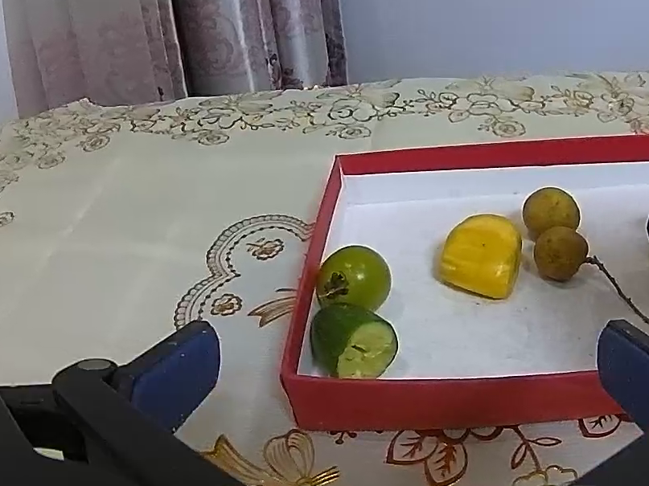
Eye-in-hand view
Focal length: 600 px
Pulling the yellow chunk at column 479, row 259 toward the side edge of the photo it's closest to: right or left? right
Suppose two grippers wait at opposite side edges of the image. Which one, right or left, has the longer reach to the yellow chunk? left
